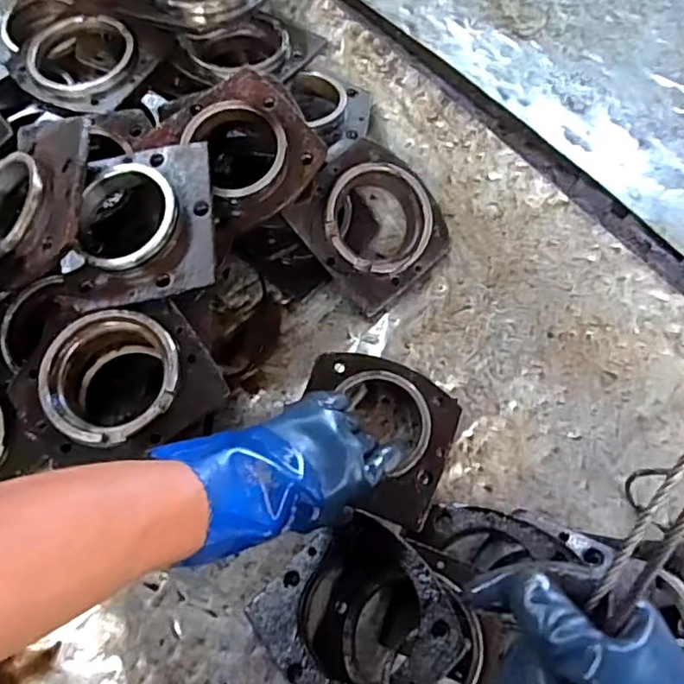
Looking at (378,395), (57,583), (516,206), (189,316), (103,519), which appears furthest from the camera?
(516,206)

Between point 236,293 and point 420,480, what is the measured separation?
0.934 ft

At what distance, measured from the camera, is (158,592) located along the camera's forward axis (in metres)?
0.542

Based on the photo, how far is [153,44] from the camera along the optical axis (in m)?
0.686

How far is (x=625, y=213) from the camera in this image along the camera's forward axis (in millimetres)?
725

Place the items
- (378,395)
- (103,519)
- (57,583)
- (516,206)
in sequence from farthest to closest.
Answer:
(516,206) → (378,395) → (103,519) → (57,583)

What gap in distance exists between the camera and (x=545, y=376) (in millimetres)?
643

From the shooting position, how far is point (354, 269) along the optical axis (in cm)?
64.3

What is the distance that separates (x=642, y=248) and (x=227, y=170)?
48.6 cm

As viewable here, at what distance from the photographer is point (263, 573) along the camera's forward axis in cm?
56.0

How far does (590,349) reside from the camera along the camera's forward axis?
0.652 m

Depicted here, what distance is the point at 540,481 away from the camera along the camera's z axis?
615 mm

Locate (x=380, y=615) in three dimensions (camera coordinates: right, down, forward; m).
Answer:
(0.036, 0.255, 0.568)

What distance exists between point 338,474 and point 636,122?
0.633 metres

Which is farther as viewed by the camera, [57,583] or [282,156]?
[282,156]

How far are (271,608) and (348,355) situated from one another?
0.806ft

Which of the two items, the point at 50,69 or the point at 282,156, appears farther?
the point at 50,69

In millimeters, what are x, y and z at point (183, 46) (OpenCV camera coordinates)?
(-180, -336, 692)

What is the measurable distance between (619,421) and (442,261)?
9.88 inches

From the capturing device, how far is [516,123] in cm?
76.9

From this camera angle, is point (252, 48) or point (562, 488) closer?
point (562, 488)

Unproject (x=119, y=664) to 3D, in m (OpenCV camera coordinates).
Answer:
(-0.190, 0.276, 0.522)

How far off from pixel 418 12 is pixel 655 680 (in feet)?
2.610
